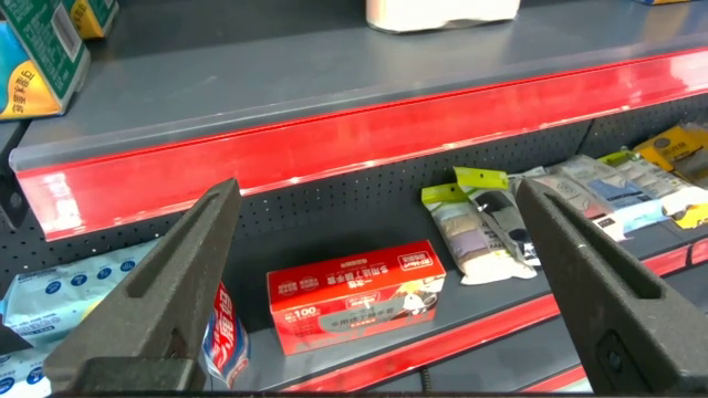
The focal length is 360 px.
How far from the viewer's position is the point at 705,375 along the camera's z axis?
6.3cm

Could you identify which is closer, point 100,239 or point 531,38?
point 531,38

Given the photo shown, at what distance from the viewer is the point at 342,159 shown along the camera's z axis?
24.0 cm

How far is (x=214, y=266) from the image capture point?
0.345 ft

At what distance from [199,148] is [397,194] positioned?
585mm

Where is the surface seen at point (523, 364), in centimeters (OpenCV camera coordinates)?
(45.3, 41.2, 93.5)

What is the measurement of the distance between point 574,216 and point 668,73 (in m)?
0.308

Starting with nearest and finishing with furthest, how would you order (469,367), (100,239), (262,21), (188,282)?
(188,282) → (262,21) → (100,239) → (469,367)

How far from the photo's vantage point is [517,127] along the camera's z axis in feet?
0.896

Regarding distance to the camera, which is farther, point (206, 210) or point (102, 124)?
point (102, 124)

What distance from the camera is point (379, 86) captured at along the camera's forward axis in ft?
0.794

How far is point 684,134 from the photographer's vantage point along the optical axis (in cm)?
83.7

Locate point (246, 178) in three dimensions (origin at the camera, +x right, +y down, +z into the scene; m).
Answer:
(-0.064, -0.017, 0.224)

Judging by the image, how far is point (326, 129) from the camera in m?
0.230

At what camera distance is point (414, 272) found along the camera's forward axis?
0.497 meters

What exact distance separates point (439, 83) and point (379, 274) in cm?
30.7

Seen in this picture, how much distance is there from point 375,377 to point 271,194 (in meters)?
0.361

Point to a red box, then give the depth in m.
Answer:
(354,293), 0.474 m
